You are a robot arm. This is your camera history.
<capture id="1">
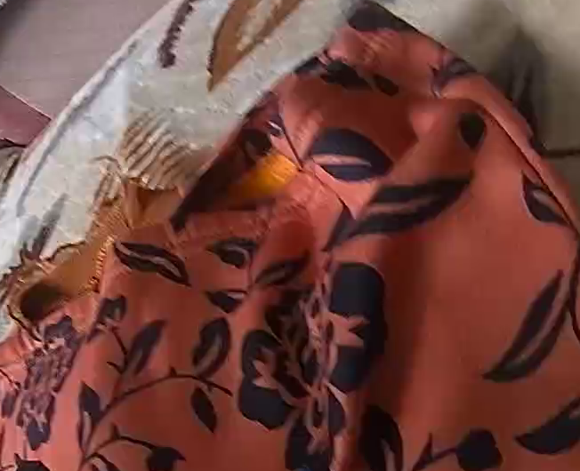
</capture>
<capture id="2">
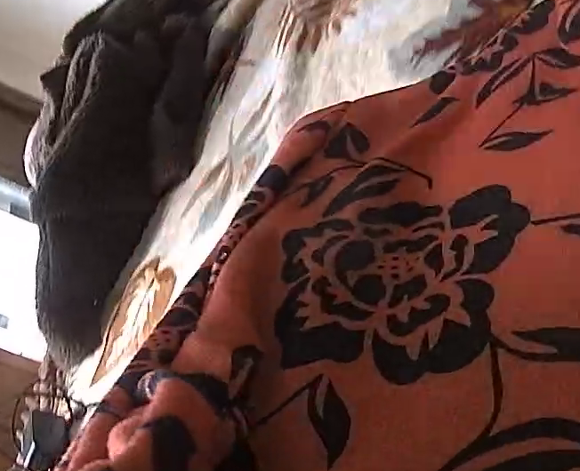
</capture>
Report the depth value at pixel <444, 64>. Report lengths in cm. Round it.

34 centimeters.

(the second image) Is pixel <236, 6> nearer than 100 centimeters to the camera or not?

Yes.

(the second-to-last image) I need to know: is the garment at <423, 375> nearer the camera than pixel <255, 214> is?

Yes.

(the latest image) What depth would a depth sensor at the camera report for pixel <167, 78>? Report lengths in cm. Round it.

63 centimeters.

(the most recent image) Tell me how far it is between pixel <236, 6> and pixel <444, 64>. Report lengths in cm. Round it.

35 centimeters.

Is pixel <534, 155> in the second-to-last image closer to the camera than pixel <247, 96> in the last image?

Yes.

